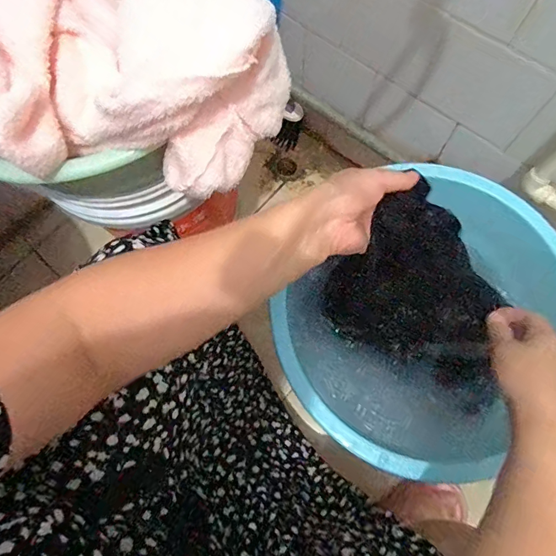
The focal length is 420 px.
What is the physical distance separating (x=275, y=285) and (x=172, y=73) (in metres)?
0.19

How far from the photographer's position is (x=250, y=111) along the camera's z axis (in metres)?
0.39

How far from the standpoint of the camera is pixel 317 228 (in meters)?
0.34

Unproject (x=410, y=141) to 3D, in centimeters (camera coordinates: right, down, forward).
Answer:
(22.8, -24.0, 71.1)

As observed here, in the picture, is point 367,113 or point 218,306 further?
point 367,113

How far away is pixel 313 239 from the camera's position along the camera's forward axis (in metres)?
0.34

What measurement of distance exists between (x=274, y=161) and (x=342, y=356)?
593 millimetres

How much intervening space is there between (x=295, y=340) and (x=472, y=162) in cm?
40.7

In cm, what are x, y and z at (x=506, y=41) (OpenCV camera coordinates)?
(26.3, -27.5, 46.3)

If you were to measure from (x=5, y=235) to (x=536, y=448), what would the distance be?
868 millimetres

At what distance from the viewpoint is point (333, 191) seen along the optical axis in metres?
0.34

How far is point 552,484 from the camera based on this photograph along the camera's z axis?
30.7 cm

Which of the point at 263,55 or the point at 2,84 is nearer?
the point at 2,84

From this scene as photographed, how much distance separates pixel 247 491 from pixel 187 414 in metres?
0.17

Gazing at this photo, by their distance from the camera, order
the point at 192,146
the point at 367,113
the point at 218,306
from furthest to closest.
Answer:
the point at 367,113, the point at 192,146, the point at 218,306

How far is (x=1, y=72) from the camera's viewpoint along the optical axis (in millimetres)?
332

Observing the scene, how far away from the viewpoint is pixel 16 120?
34.3cm

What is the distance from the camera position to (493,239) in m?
0.54

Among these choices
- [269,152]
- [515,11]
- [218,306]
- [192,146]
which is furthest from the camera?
[269,152]

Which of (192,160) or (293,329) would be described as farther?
(293,329)

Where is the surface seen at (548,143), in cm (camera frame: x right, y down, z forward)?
(33.9, -17.2, 52.0)

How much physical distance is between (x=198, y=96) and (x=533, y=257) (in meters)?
0.43

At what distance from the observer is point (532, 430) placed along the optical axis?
0.33 metres
